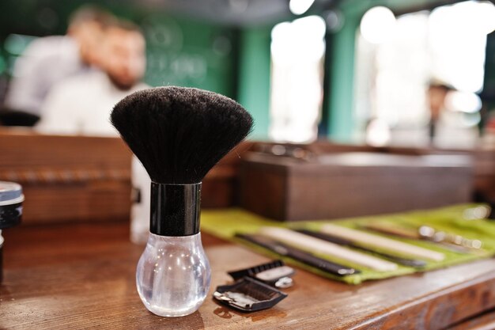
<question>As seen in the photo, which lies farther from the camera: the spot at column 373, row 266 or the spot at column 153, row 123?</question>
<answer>The spot at column 373, row 266.</answer>
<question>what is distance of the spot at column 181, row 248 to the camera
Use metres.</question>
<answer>0.493 meters.</answer>
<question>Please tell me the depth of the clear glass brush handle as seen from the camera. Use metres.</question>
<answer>0.491 meters.</answer>
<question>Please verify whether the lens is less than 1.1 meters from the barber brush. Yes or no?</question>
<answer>Yes.</answer>
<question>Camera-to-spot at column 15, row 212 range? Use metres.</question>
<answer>0.545 meters.</answer>
